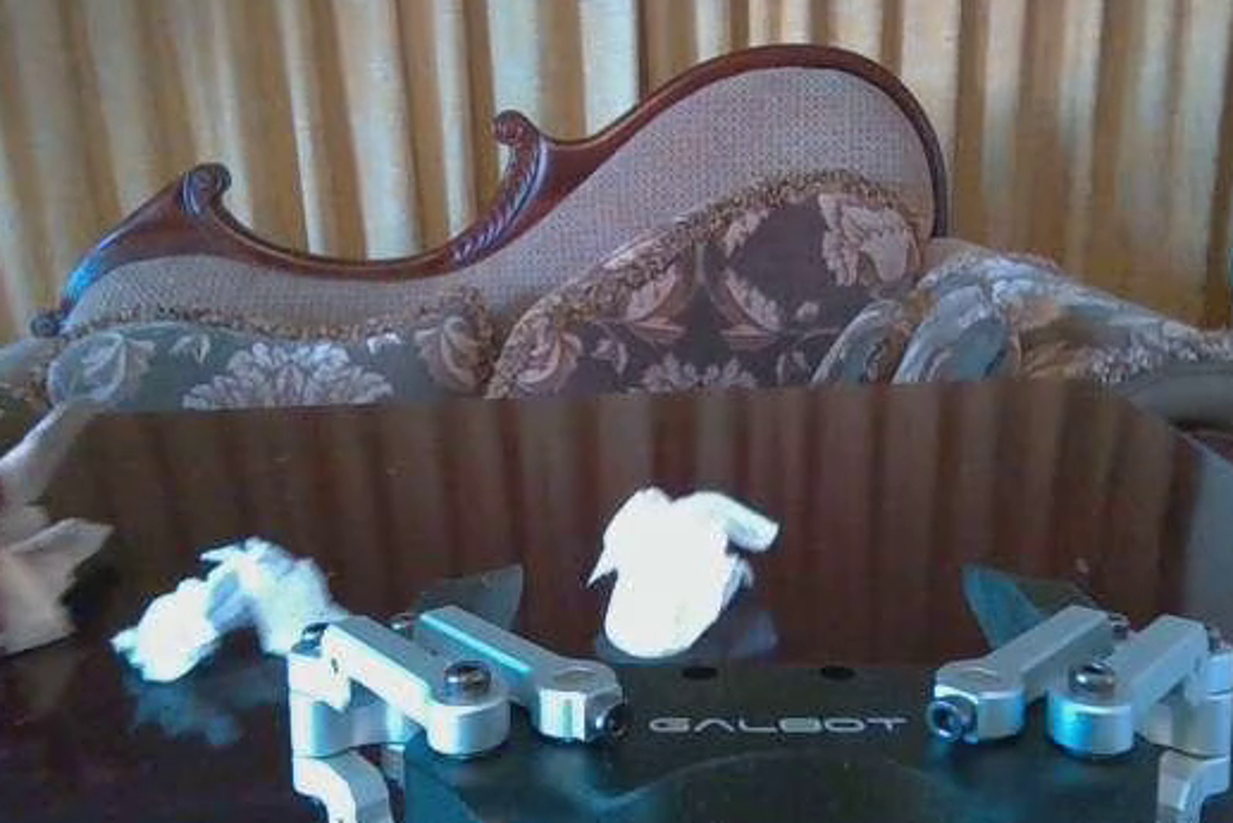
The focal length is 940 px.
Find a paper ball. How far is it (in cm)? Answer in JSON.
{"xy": [668, 564], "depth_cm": 34.7}
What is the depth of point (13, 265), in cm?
221.4
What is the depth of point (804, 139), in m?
1.679
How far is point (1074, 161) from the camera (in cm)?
234.1
